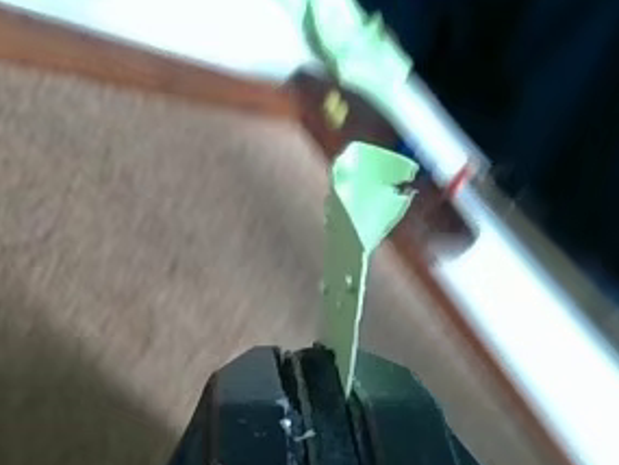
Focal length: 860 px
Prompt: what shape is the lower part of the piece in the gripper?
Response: a long, narrow strip

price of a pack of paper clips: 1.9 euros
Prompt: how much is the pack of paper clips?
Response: the pack of paper clips costs 1.9 euros.

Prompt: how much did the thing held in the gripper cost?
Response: can't tell from the photo

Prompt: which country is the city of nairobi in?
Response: nairobi is in kenya.

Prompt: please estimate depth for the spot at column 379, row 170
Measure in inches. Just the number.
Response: 3.6

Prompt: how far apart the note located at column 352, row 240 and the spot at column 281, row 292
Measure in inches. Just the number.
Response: 5.4

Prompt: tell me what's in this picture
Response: a dark gripper holds a thin pale green piece over a brownish surface with a reddish-brown edge, with blurry white and dark areas behind it.

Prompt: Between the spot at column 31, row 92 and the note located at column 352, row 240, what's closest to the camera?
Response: note located at column 352, row 240

